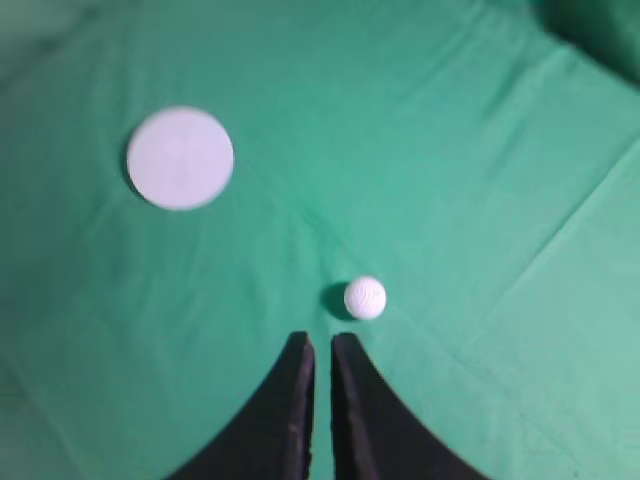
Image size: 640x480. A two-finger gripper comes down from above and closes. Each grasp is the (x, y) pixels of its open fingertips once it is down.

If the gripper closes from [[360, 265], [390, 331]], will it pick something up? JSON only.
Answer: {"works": true}

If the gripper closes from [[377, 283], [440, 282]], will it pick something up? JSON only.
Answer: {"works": false, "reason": "finger_hits_object"}

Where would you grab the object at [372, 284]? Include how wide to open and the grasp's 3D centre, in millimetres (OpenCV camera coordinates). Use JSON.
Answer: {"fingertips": [[334, 302], [396, 300]], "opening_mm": 61, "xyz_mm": [42, 78, 482]}

